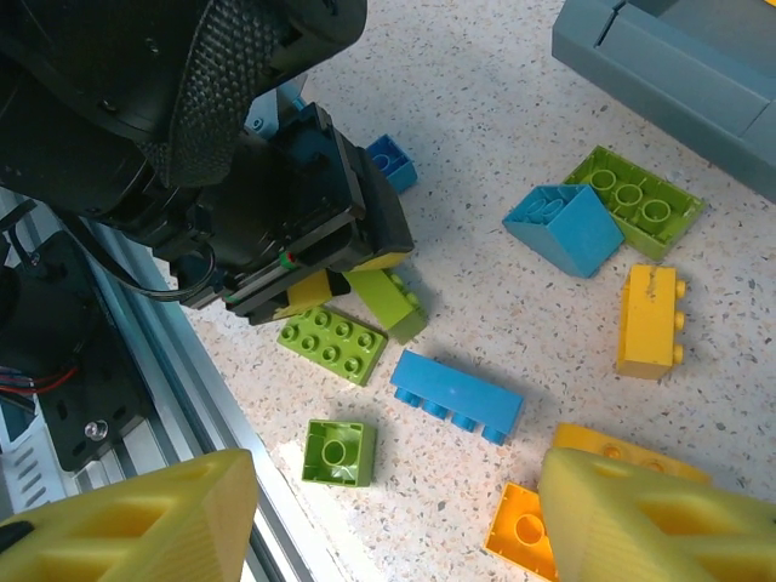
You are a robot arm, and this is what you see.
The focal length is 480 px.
Suppose the green square at [337, 451] gets towed away from the tipped blue block at [564, 228]. Which side of the green square at [337, 451] is at the front, left or right?
Answer:
left
Picture a shutter sliding down over the image from the top. Which gets covered first: the tipped blue block at [564, 228] or the green square at [337, 451]?
Answer:
the tipped blue block
Copying the photo's arrangement of the tipped blue block at [564, 228] and the green square at [337, 451] onto a shelf, which side would the tipped blue block at [564, 228] occupy, right or left?
Answer:
right
